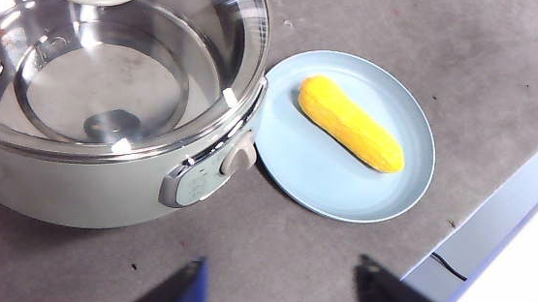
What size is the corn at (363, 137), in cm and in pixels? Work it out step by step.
True span ≈ 13.3 cm
Opposite edges: (303, 82), (398, 170)
Apparent span = √((398 - 303)² + (170 - 82)²) = 129 px
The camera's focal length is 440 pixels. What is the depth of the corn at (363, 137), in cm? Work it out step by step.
Distance = focal length · true span / apparent span = 440 · 13.3 / 129 = 45.4 cm
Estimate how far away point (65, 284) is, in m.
0.346
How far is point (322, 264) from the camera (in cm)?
40.8
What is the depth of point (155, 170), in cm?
28.2
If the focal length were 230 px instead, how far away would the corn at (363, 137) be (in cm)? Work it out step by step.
Distance = focal length · true span / apparent span = 230 · 13.3 / 129 = 23.7 cm
